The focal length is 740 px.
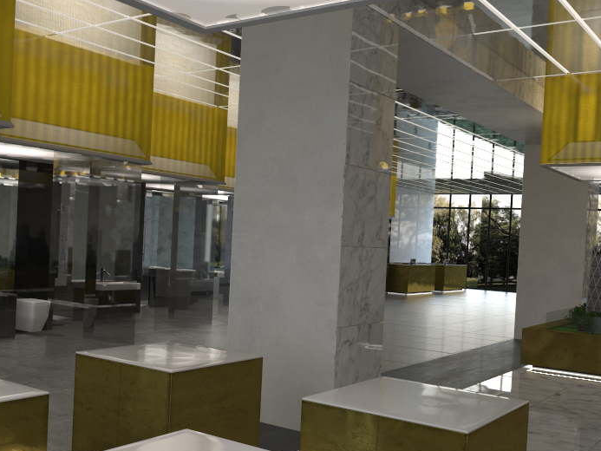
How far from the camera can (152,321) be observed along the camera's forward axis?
19.9 m

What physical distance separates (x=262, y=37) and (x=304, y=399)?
18.4 ft

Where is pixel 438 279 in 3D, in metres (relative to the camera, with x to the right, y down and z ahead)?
(7.49, 3.08, 43.63)

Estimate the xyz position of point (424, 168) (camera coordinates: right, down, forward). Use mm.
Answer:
(5310, -2482, 34506)

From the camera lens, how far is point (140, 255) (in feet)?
71.4

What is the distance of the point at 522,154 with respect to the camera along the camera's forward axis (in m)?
28.6

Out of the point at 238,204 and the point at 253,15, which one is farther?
the point at 238,204

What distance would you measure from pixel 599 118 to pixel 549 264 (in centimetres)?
691

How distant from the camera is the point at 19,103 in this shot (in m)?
12.3

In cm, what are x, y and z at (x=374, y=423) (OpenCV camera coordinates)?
(52, 147, 562)

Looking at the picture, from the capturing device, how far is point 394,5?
1035cm

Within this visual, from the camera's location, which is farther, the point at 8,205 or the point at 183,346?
the point at 8,205

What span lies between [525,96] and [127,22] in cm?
818

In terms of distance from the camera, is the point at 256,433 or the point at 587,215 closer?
the point at 256,433

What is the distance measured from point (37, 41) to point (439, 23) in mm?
6680

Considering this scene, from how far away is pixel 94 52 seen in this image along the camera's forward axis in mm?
13853

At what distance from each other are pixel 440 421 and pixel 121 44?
10.3 meters

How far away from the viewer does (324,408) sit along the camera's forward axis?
19.1 feet

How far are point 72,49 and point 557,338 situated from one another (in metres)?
11.1

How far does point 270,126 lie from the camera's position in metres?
9.84

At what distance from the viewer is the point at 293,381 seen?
950cm

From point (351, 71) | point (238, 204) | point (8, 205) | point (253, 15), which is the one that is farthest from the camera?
point (8, 205)

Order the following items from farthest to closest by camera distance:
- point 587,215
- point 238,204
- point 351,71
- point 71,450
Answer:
point 587,215 → point 238,204 → point 351,71 → point 71,450
